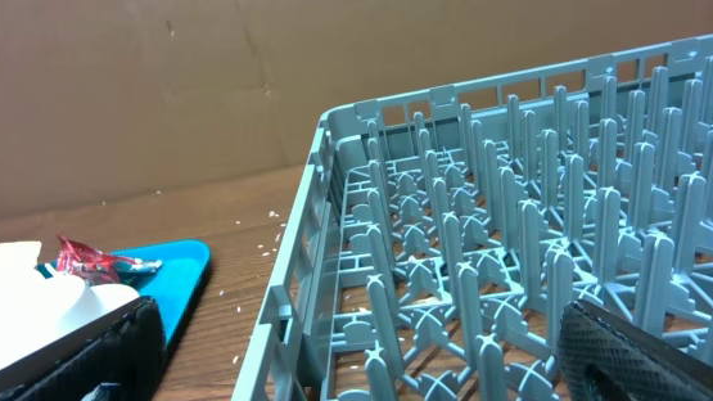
how far till the fingertips are even with the red shiny snack wrapper @ 88,264
Report lengths in inches.
=> roughly 10.6 in
The red shiny snack wrapper @ 88,264, left of the hand or right of it?
=> left
